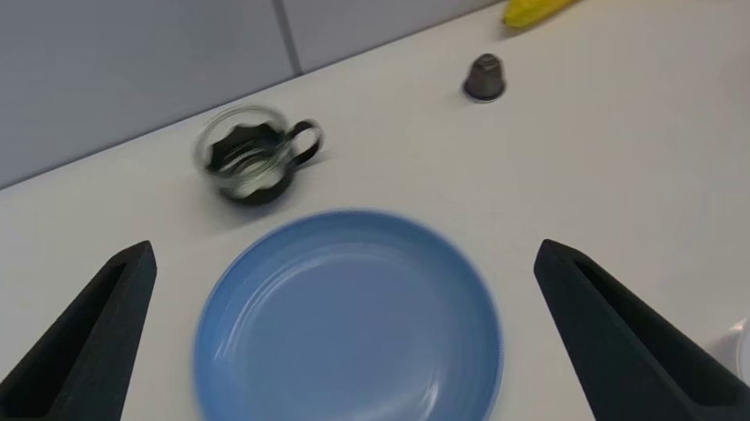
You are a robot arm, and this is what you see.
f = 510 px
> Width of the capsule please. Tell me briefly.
The physical width of the capsule comes out to 35 millimetres.
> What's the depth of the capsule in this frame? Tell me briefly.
In this image, the depth of the capsule is roughly 408 millimetres.
